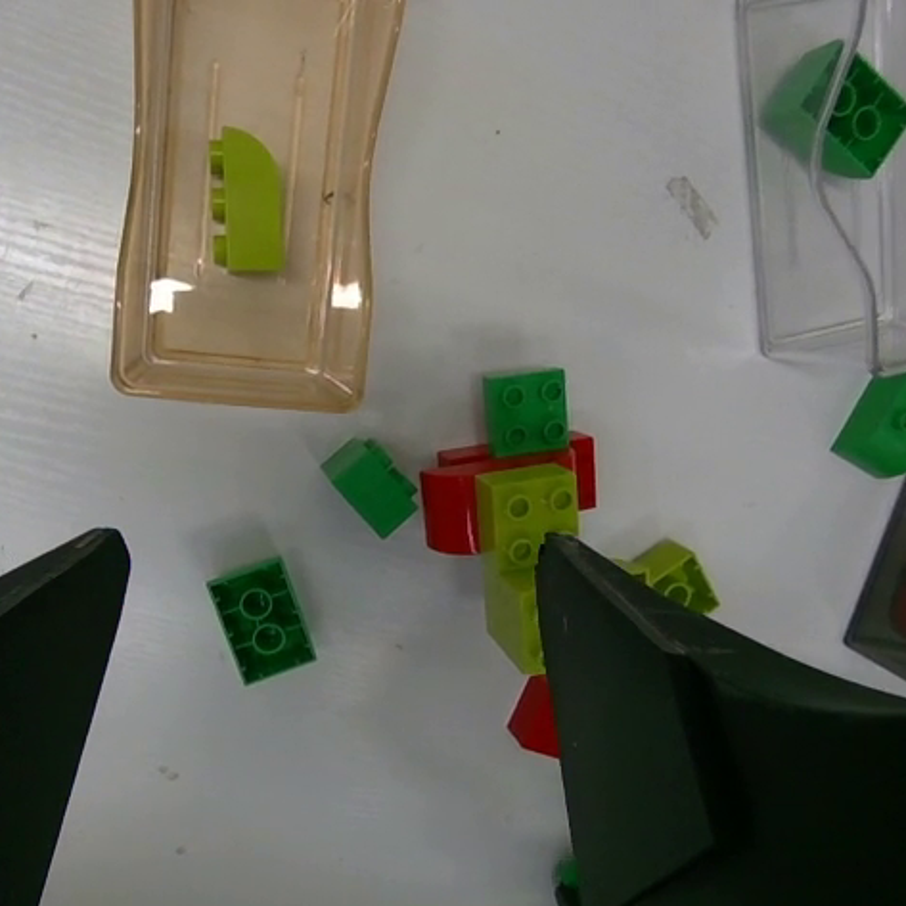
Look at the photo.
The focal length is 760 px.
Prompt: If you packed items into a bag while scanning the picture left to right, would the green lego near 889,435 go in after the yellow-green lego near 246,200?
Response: yes

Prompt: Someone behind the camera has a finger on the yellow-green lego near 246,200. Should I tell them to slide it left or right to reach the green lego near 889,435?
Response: right

